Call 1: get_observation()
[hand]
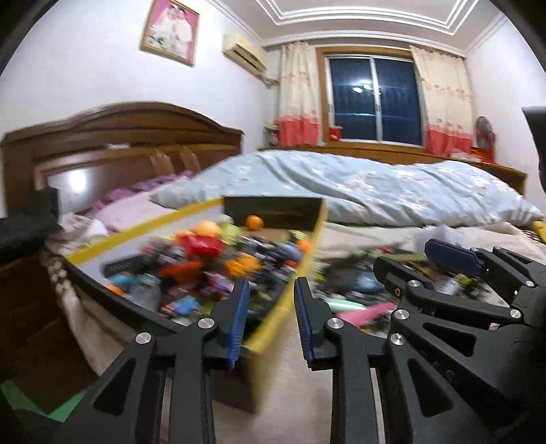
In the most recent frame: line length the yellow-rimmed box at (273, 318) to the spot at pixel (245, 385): 5.1 cm
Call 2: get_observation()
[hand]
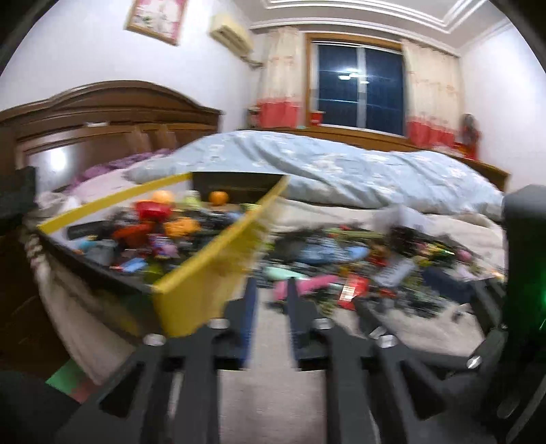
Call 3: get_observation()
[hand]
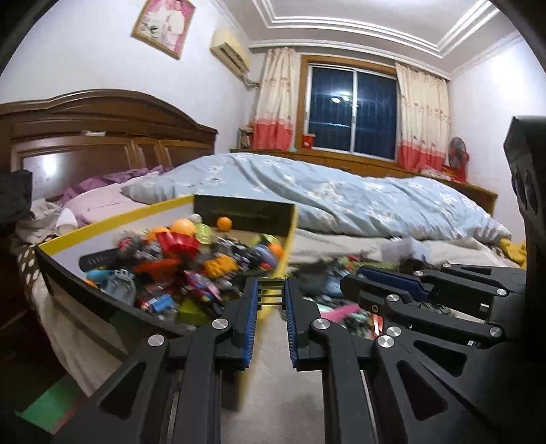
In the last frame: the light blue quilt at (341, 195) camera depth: 74.3 cm
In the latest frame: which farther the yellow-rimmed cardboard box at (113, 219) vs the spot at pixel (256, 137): The spot at pixel (256, 137)
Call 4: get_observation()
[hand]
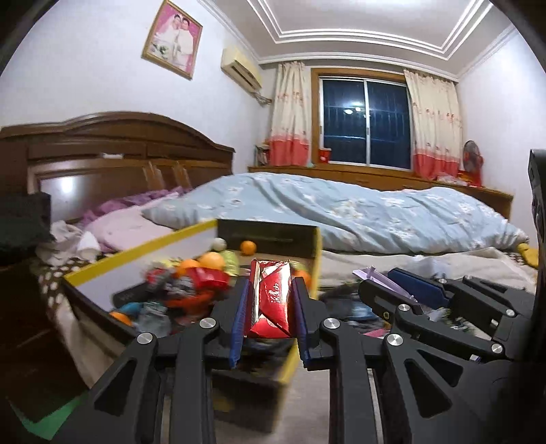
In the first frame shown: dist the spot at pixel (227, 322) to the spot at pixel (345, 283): 23.0 cm
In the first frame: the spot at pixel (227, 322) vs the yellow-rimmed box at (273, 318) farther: The yellow-rimmed box at (273, 318)
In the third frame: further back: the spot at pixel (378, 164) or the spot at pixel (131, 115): The spot at pixel (378, 164)
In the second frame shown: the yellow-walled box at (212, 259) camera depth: 15.9 cm
